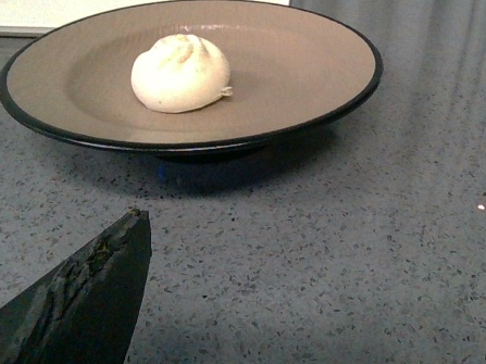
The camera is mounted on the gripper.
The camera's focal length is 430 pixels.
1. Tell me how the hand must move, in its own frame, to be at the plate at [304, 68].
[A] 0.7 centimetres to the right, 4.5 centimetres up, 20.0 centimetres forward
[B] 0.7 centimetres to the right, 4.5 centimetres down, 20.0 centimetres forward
[B]
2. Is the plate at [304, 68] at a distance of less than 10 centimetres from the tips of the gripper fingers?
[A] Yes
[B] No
[B]
